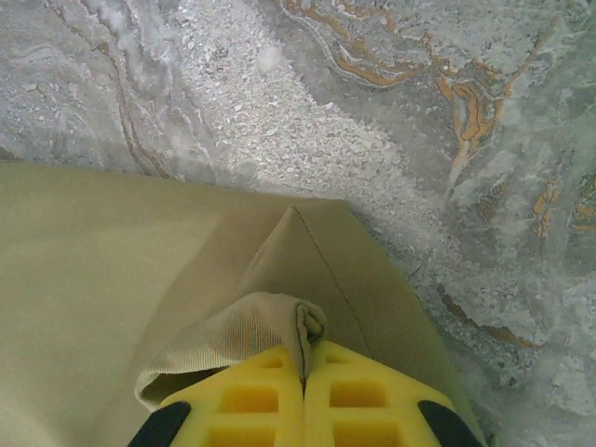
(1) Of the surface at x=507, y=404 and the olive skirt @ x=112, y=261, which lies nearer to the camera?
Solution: surface at x=507, y=404
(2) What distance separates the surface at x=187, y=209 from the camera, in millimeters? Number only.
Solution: 177
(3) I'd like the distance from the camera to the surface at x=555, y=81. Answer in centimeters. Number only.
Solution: 12.6
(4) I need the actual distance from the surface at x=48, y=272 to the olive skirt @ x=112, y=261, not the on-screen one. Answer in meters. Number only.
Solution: 0.043
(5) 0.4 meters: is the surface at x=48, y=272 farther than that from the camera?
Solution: no
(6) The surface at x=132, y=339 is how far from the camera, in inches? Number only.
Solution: 7.3
